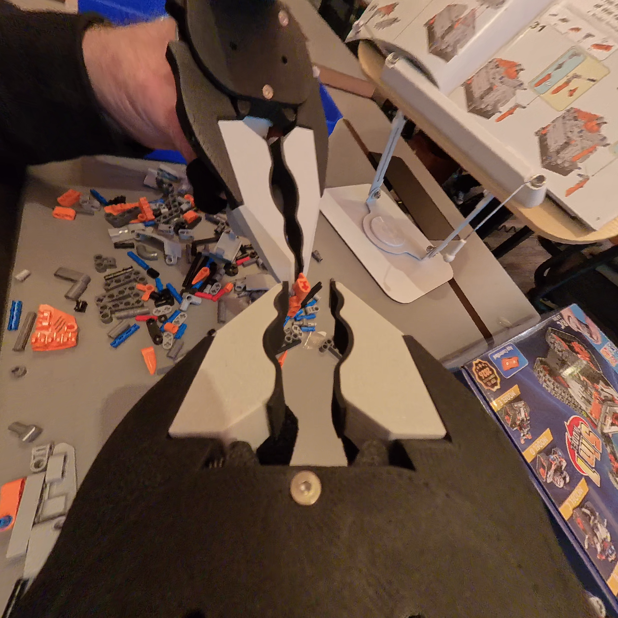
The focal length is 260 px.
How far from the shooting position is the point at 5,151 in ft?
0.677

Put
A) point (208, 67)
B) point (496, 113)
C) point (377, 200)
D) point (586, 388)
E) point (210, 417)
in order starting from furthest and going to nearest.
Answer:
1. point (377, 200)
2. point (586, 388)
3. point (496, 113)
4. point (208, 67)
5. point (210, 417)

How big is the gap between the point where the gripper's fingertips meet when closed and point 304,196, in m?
0.058

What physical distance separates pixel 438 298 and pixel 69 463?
423 millimetres

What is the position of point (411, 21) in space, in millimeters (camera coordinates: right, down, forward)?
(104, -292, 263)

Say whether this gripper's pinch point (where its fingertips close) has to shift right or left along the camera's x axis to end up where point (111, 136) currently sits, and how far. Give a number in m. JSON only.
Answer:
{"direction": "left", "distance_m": 0.159}

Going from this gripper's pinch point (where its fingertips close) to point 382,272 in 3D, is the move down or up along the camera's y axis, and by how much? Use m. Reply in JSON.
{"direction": "up", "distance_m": 0.037}

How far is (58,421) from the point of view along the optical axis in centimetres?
17.5

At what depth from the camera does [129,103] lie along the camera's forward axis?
0.170m

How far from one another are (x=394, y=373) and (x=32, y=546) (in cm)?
21.6

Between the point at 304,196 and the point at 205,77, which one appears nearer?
the point at 205,77

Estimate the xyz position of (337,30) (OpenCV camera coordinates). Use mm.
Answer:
(224, -2168, 2018)

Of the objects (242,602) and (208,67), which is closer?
(242,602)

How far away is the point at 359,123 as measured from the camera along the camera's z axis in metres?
0.618

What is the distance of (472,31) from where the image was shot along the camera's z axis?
241mm

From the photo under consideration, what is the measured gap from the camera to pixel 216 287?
0.264 m

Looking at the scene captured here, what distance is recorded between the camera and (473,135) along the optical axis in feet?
0.785

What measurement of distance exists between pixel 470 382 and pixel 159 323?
287 mm

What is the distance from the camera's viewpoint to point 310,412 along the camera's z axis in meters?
0.236

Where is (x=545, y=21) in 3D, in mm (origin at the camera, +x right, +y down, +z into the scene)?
(218, -266, 240)

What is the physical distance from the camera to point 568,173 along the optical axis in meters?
0.227

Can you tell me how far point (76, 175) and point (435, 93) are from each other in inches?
14.83

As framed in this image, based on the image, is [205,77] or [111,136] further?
[111,136]

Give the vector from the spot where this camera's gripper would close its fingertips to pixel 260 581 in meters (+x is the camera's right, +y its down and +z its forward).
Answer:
(-0.008, 0.056, -0.114)

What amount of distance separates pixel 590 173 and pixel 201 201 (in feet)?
1.045

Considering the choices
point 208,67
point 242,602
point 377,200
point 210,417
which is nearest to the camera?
point 242,602

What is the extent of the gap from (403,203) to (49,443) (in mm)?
558
